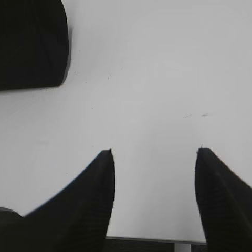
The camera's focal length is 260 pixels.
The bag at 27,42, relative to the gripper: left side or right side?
I'd say left.
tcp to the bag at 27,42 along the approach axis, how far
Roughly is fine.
I'd say 25cm.
